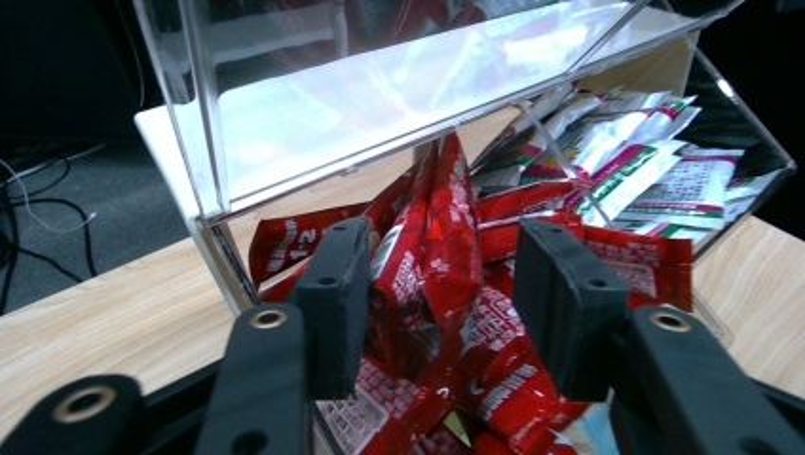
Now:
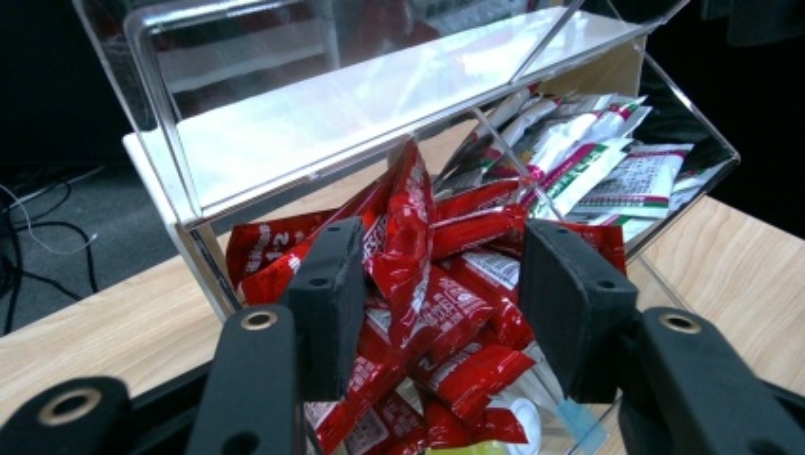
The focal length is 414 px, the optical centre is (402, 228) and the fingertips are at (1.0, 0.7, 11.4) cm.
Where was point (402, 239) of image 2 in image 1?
[448, 242]
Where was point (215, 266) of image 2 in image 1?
[237, 265]
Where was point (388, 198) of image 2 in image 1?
[429, 193]
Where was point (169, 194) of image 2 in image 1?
[196, 184]
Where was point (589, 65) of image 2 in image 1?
[637, 60]
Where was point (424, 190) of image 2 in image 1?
[466, 188]
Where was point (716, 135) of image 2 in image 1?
[769, 141]
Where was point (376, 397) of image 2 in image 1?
[424, 428]
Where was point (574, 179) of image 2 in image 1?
[620, 182]
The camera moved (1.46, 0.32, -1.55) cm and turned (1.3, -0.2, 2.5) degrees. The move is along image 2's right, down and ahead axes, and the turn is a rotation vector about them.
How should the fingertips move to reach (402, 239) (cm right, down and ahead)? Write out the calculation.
Same point in image 1: (448, 242)
Lens distortion: small
With the camera's turn undone = (448, 242) rotated by (-1.3, 0.2, -2.5) degrees = (450, 249)
Shift in x = 450 - 402 = 48 px
Pixels from centre = 450 - 402 = 48 px
Depth = (focal length * move right - pixels from centre * move ahead) / shift = (414 * 1.46 - 48 * (-1.55)) / 48 = (604.44 - (-74.4)) / 48 = 678.84 / 48 = 14.1 cm
Right of the camera = (x - centre x) * depth / focal length = (402 - 402) * 14.1 / 414 = 0.0 cm
Down from the camera = (y - centre y) * depth / focal length = (239 - 228) * 14.1 / 414 = 0.4 cm
From the fingertips = (right, down, depth) - fingertips = (0.0, 0.4, 14.1) - (1.0, 0.7, 11.4) = (-1.0, -0.3, 2.7) cm
If I closed now, would that point be between the fingertips? no
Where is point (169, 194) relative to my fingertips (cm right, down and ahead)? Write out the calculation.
Same point in image 1: (196, 184)
Lens distortion: small
With the camera's turn undone = (196, 184) rotated by (-1.3, 0.2, -2.5) degrees = (197, 202)
Shift in x = 197 - 169 = 28 px
Pixels from centre = 197 - 402 = -205 px
Depth = (focal length * move right - pixels from centre * move ahead) / shift = (414 * 1.46 - (-205) * (-1.55)) / 28 = (604.44 - 317.75) / 28 = 286.69 / 28 = 10.2 cm
Right of the camera = (x - centre x) * depth / focal length = (169 - 402) * 10.2 / 414 = -5.7 cm
Down from the camera = (y - centre y) * depth / focal length = (194 - 228) * 10.2 / 414 = -0.8 cm
From the fingertips = (right, down, depth) - fingertips = (-5.7, -0.8, 10.2) - (1.0, 0.7, 11.4) = (-6.7, -1.5, -1.2) cm
If I closed now, would that point be between the fingertips? no
